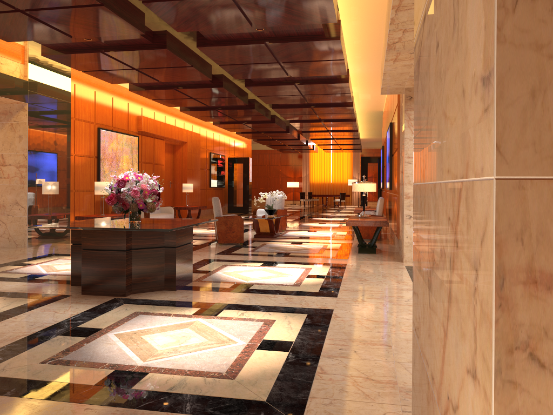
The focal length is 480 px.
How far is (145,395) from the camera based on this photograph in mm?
2691

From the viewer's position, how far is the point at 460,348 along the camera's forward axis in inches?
37.9

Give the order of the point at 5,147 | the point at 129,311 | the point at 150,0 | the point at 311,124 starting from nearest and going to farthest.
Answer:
the point at 129,311
the point at 150,0
the point at 5,147
the point at 311,124

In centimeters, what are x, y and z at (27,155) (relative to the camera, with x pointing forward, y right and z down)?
(909, -472, -63)

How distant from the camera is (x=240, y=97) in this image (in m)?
11.5

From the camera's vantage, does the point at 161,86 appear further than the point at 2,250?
Yes

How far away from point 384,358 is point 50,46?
6.97 m

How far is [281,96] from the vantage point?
11181 mm

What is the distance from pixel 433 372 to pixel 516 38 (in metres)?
0.99

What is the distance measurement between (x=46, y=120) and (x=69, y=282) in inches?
195

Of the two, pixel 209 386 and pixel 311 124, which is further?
pixel 311 124

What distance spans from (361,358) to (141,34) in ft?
18.5

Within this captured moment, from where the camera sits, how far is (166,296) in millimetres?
5100

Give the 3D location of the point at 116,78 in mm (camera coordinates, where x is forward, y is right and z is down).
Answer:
(9364, -3123, -2146)

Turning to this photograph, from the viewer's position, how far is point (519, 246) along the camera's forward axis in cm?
71

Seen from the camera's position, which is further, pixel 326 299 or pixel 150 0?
pixel 150 0

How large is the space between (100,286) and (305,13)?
155 inches

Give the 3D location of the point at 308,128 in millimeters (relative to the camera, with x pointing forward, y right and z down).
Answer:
(17267, 1159, -2145)

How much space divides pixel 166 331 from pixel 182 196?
43.4ft

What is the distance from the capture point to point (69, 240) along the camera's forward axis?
34.1 ft

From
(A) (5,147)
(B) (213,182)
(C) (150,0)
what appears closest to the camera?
(C) (150,0)

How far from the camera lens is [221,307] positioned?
4.68 metres

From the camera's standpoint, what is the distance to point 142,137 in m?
13.8
